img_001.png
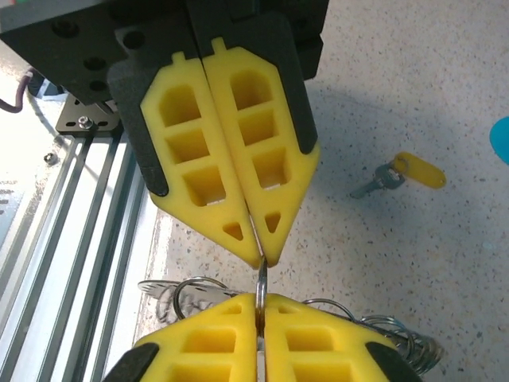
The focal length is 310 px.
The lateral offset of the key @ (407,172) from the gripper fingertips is 13.8 centimeters right.
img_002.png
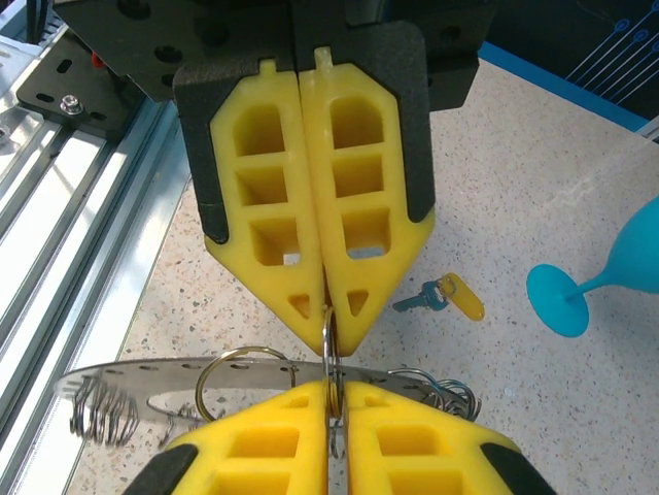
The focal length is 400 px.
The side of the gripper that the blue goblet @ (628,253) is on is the right.
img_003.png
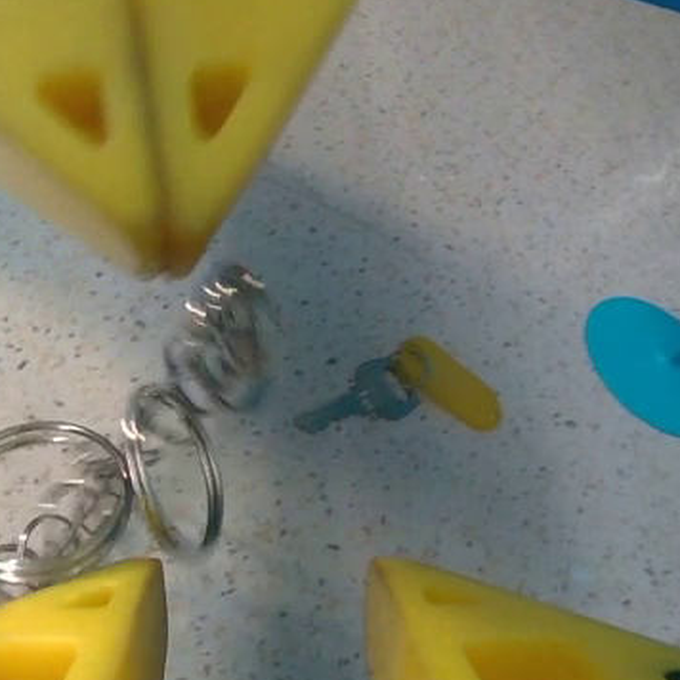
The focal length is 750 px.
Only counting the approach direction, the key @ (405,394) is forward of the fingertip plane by 17.9 centimeters.
